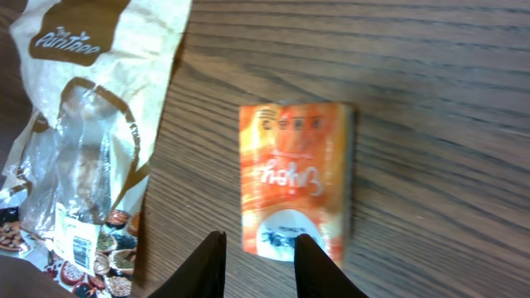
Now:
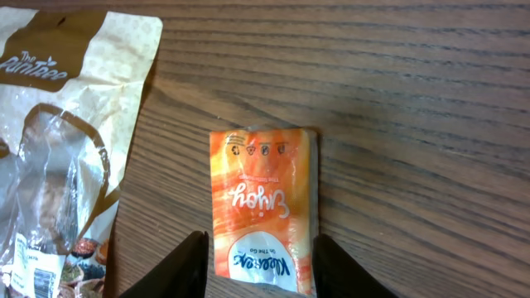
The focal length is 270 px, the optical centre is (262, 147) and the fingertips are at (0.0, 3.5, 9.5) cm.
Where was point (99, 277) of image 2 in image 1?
[131, 248]
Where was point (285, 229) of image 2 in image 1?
[316, 208]
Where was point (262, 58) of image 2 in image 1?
[296, 29]
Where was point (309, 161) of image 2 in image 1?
[345, 138]
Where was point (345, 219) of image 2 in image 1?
[380, 201]
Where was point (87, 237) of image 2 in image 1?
[119, 209]
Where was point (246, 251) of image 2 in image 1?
[274, 228]
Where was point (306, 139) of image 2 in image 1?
[343, 113]
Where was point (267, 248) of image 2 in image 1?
[297, 227]
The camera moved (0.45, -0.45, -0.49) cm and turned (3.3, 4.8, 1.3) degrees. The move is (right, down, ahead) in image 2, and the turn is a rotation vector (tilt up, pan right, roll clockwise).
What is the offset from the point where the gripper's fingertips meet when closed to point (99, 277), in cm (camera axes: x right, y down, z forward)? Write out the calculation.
Same point in image 1: (131, 248)
Lens distortion: small
With the camera's turn undone = (131, 248) rotated by (-3.3, -4.8, -1.3) degrees = (101, 275)
Parallax in x = 101 - 99 = 2 px, too small to triangulate
Estimated depth: about 17.8 cm
Right of the camera: about -10.9 cm
Down from the camera: about 8.7 cm
From the fingertips = (right, down, depth) - fingertips = (-10.9, 8.7, 17.8) - (0.0, 3.5, 9.5) = (-10.9, 5.2, 8.3) cm
Would the fingertips close on that exact spot? no
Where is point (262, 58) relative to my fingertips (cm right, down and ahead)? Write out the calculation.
Same point in image 1: (296, 29)
Lens distortion: small
With the camera's turn undone = (296, 29) rotated by (-3.3, -4.8, -1.3) degrees = (270, 47)
Parallax in y = 47 - 58 = -11 px
Pixels from centre = 47 - 147 = -100 px
Depth = (focal length * move down - pixels from centre * move ahead) / parallax = (270 * (-0.45) - (-100) * (-0.49)) / (-11) = (-121.5 - 49) / (-11) = -170.5 / (-11) = 15.5 cm
Right of the camera = (x - centre x) * depth / focal length = (262 - 262) * 15.5 / 270 = 0.0 cm
Down from the camera = (y - centre y) * depth / focal length = (58 - 147) * 15.5 / 270 = -5.1 cm
From the fingertips = (right, down, depth) - fingertips = (0.0, -5.1, 15.5) - (0.0, 3.5, 9.5) = (0.0, -8.6, 6.0) cm
Would the fingertips close on that exact spot? no
